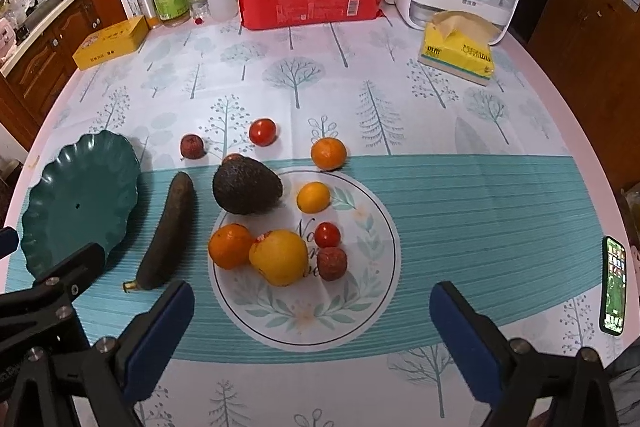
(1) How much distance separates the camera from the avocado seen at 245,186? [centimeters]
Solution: 27.1 centimeters
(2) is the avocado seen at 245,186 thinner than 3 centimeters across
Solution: nope
